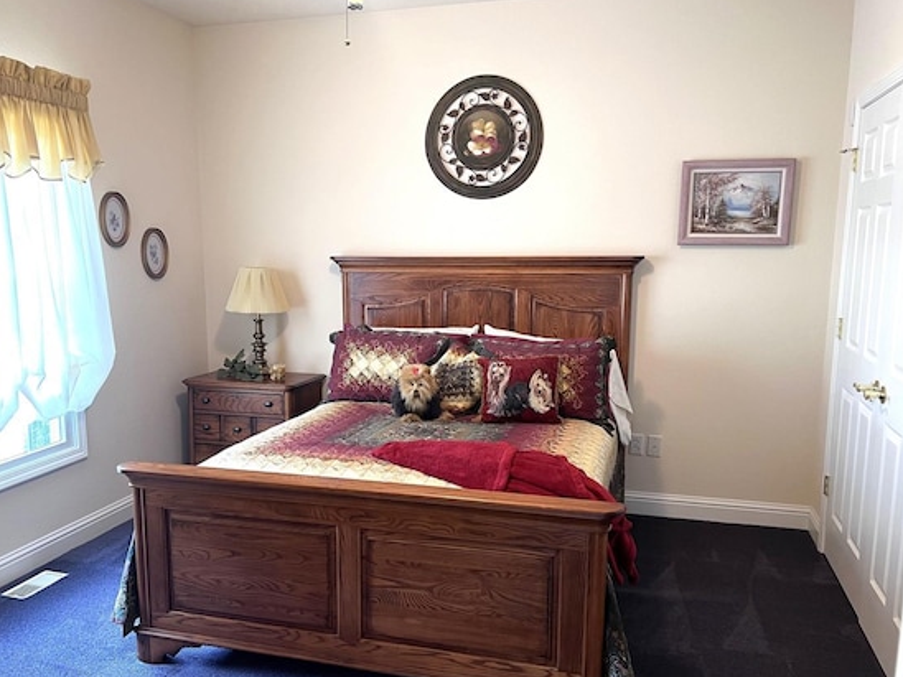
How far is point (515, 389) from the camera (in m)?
3.375
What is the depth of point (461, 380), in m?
3.498
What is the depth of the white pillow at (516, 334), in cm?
403.1
